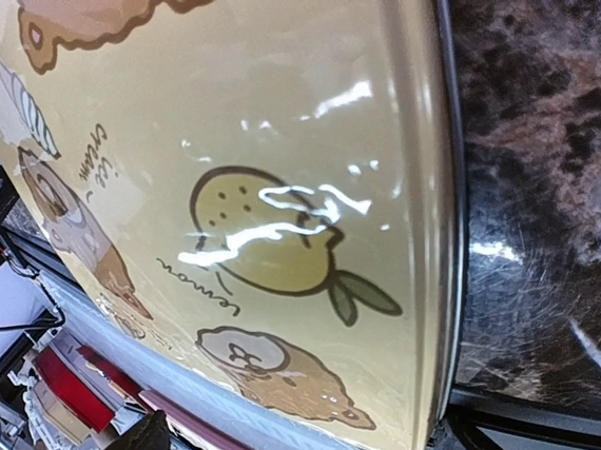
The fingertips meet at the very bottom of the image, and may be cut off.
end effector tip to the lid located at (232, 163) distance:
7.7 cm
